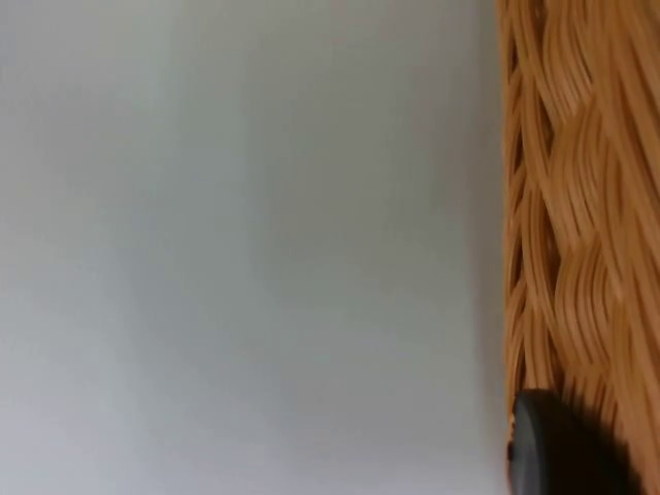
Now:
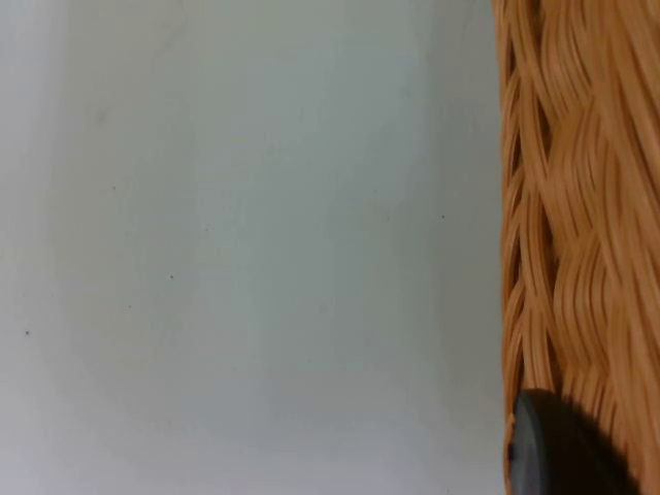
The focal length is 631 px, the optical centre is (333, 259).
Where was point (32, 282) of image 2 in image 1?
out of view
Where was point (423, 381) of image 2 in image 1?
out of view
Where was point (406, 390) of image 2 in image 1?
out of view
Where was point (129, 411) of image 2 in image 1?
out of view
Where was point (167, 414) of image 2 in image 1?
out of view
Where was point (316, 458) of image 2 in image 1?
out of view
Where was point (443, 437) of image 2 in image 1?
out of view
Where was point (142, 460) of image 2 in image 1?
out of view
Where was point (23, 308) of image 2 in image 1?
out of view
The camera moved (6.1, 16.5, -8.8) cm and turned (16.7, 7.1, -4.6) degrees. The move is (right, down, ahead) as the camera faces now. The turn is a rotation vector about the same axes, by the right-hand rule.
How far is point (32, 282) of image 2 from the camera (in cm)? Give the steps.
Match in image 1: out of view, so can't triangulate
Depth ≈ 26.2 cm
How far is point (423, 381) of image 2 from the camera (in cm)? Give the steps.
Match in image 1: out of view, so can't triangulate
Depth ≈ 31.9 cm
